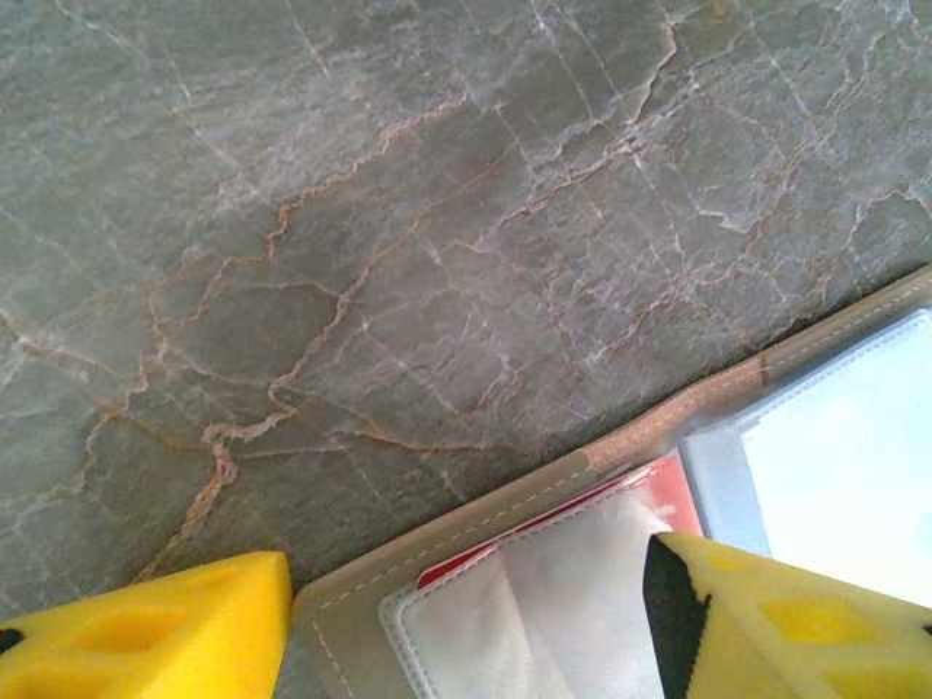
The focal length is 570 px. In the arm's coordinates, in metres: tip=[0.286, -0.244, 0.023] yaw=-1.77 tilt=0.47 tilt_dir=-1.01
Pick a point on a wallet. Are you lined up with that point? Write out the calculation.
Wallet: at (367, 622)
Going straight down, the gripper lands at: (445, 534)
Gap right in the picture ≈ -0.014 m
Gap up in the picture ≈ -0.014 m
Picture right, in the arm's axes = (cos(yaw), sin(yaw)) = (cos(-1.77), sin(-1.77)) = (-0.198, -0.980)
Picture up, in the arm's axes = (-sin(yaw), cos(yaw)) = (0.980, -0.198)
Move = gap right × picture right + gap up × picture up = -0.014 × (-0.198, -0.980) + (-0.014) × (0.980, -0.198) = (-0.011, 0.016) m
Target = tip + move = (0.286, -0.244) + (-0.011, 0.016) = (0.275, -0.228) m
Distance to move = √((-0.011)² + 0.016²) = 0.019 m
Lined up (within 0.02 m)? 0.019 < 0.02, so yes
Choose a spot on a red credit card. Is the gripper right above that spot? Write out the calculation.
Red credit card: at (661, 479)
Going straight down, the gripper lands at: (445, 534)
Gap right in the picture ≈ 0.043 m
Gap up in the picture ≈ 0.007 m
Picture right, in the arm's axes = (cos(yaw), sin(yaw)) = (cos(-1.77), sin(-1.77)) = (-0.198, -0.980)
Picture up, in the arm's axes = (-sin(yaw), cos(yaw)) = (0.980, -0.198)
Move = gap right × picture right + gap up × picture up = 0.043 × (-0.198, -0.980) + 0.007 × (0.980, -0.198) = (-0.002, -0.044) m
Target = tip + move = (0.286, -0.244) + (-0.002, -0.044) = (0.284, -0.288) m
Distance to move = √((-0.002)² + (-0.044)²) = 0.044 m
Lined up (within 0.02 m)? 0.044 ≥ 0.02, so no
